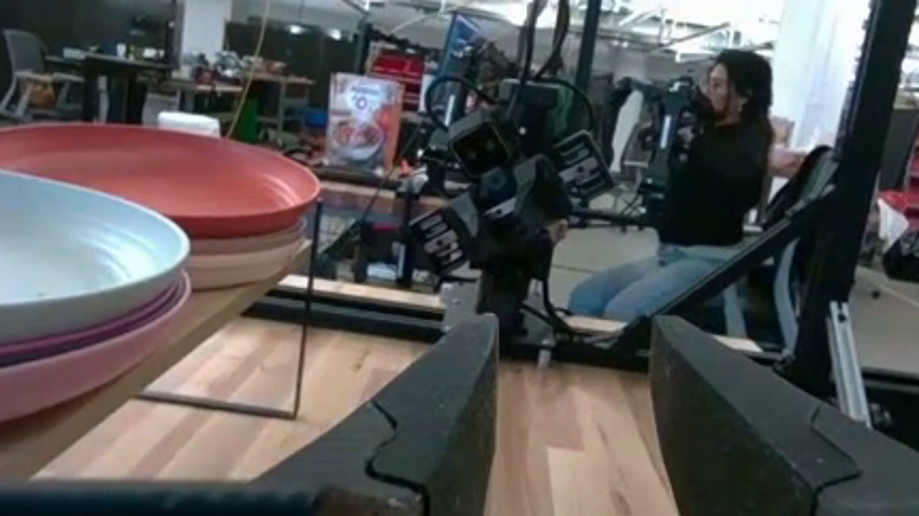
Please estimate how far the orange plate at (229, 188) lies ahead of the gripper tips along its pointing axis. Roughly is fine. approx. 0.36 meters
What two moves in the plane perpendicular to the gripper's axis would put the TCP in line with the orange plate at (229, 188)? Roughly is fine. 0.21 meters left, then 0.08 meters down
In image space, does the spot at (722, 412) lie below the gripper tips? yes
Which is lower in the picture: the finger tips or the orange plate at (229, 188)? the finger tips
